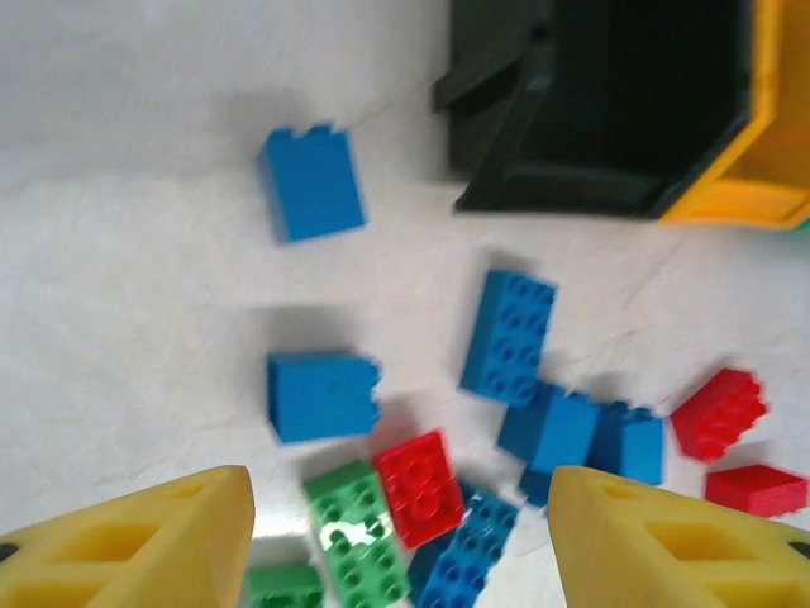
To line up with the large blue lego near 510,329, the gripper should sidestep right.
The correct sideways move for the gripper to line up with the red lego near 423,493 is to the right.
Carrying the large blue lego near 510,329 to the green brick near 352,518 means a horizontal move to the left in the frame.
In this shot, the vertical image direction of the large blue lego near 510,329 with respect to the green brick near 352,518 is up.
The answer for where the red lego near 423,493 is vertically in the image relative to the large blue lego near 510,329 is down.
